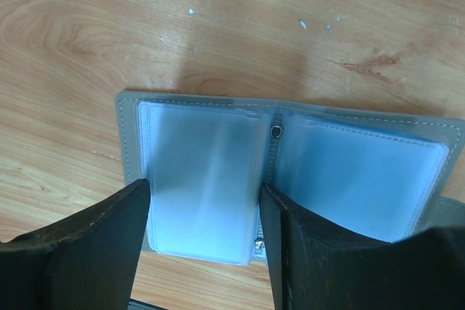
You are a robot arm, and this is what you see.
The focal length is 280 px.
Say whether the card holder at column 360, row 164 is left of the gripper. No
